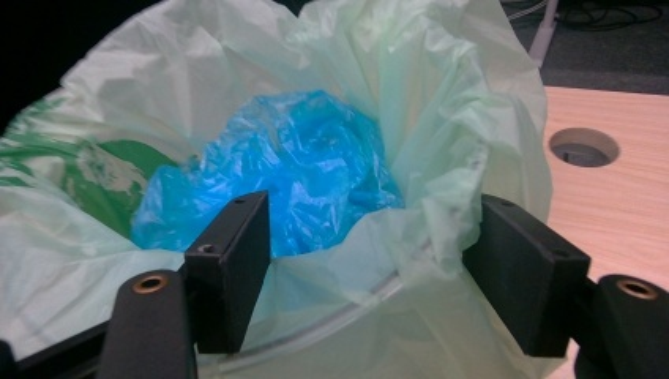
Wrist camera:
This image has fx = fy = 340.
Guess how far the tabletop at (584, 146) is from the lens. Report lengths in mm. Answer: I'd say 283 mm.
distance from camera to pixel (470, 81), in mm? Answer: Roughly 98 mm from the viewpoint.
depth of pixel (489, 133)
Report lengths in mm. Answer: Depth: 85 mm.
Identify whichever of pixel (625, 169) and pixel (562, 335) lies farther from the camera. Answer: It's pixel (625, 169).
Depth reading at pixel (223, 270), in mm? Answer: I'd estimate 64 mm.
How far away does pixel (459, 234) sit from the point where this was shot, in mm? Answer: The camera is 79 mm from pixel (459, 234).
